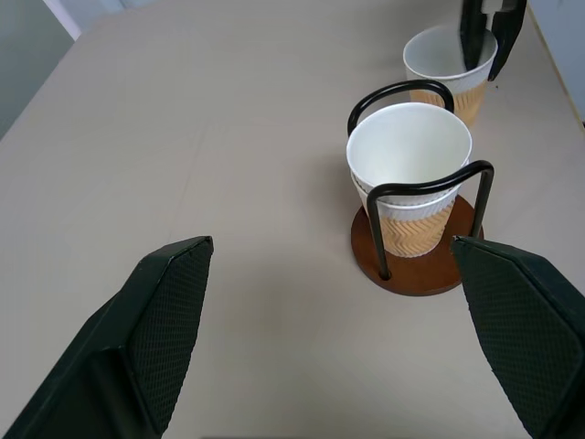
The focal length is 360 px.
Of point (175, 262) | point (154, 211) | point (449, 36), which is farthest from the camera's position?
point (154, 211)

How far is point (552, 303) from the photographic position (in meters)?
0.064

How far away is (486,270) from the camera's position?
8.7 cm

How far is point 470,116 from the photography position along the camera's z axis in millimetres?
312

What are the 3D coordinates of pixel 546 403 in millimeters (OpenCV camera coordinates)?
(46, 34, 65)

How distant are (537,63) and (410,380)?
34.7cm

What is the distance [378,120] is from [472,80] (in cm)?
9.7

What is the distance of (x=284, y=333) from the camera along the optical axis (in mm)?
291

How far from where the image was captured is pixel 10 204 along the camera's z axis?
493mm

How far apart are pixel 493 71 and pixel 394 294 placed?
0.196 metres

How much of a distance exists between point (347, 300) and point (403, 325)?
0.047m

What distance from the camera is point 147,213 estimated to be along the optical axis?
0.407m

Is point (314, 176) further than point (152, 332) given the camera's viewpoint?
Yes

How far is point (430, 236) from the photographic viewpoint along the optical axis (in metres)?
0.254

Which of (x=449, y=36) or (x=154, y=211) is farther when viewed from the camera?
(x=154, y=211)

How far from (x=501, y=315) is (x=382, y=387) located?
199mm

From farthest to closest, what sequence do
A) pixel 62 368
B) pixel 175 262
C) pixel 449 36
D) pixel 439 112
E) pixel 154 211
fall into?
1. pixel 154 211
2. pixel 449 36
3. pixel 439 112
4. pixel 175 262
5. pixel 62 368

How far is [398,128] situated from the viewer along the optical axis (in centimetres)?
24.6

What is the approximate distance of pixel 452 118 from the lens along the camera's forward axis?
0.223m

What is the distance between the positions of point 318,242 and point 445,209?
12.7cm

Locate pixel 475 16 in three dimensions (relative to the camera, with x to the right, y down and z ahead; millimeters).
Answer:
(140, -156, 273)

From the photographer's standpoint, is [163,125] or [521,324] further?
[163,125]

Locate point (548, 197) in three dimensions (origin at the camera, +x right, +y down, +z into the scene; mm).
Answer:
(209, -19, 291)
